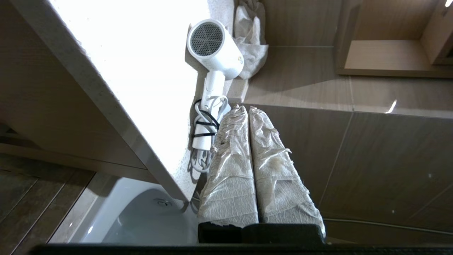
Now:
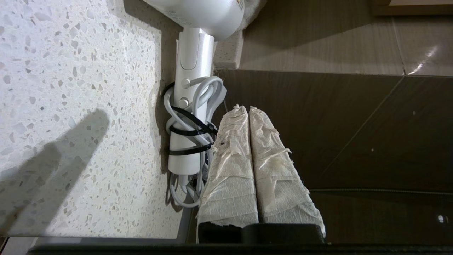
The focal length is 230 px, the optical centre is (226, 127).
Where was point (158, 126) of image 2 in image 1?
[189, 120]
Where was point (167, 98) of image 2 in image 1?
[197, 105]
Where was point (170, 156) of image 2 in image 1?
[194, 138]
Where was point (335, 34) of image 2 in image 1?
[310, 84]
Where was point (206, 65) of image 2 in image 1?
[220, 90]
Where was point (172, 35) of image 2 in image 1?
[203, 75]
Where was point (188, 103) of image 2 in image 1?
[208, 108]
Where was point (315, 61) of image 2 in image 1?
[295, 100]
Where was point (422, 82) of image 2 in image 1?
[366, 117]
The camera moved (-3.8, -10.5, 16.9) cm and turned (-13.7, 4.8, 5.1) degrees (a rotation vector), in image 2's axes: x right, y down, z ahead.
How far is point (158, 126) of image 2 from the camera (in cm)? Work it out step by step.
In image 1: (189, 120)
Lens distortion: small
Corrected for the turn = (189, 120) rotated by (13.7, -4.8, -5.1) degrees = (164, 67)
Shift in y = 67 − 126 = -59 px
Pixels from centre = 67 − 127 = -60 px
Depth = (focal length × move down − pixels from centre × move ahead) / shift = (230 × (-10.5) − (-60) × 16.9) / (-59) = (-2415 − (-1014)) / (-59) = -1401 / (-59) = 23.7 cm
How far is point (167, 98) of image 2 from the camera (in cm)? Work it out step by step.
In image 1: (197, 105)
Lens distortion: small
Corrected for the turn = (197, 105) rotated by (13.7, -4.8, -5.1) degrees = (170, 50)
Shift in y = 50 − 98 = -48 px
Pixels from centre = 50 − 127 = -77 px
Depth = (focal length × move down − pixels from centre × move ahead) / shift = (230 × (-10.5) − (-77) × 16.9) / (-48) = (-2415 − (-1301.3)) / (-48) = -1113.7 / (-48) = 23.2 cm
